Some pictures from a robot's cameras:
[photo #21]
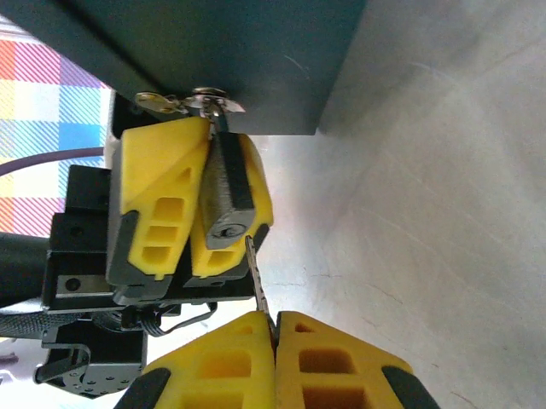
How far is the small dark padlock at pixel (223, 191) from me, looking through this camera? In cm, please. ~9.9 cm
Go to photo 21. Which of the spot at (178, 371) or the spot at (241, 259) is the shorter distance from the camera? the spot at (178, 371)
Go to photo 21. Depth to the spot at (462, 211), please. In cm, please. ~10.1 cm
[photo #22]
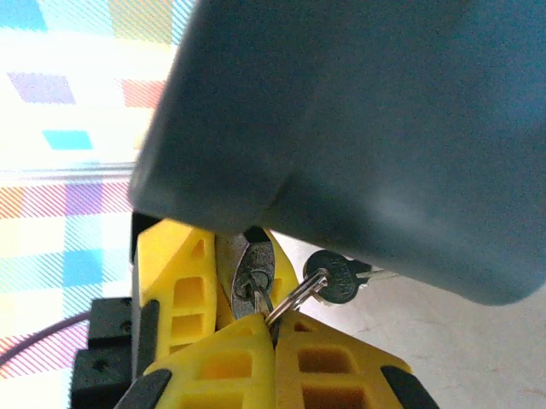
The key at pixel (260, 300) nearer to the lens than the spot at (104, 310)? yep
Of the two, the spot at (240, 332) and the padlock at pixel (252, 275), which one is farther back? the padlock at pixel (252, 275)
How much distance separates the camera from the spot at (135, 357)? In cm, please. ~11.2 cm
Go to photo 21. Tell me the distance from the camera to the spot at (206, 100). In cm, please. ~11.7 cm
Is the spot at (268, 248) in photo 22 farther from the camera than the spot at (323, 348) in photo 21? yep
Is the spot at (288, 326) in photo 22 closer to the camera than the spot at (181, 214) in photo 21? yep
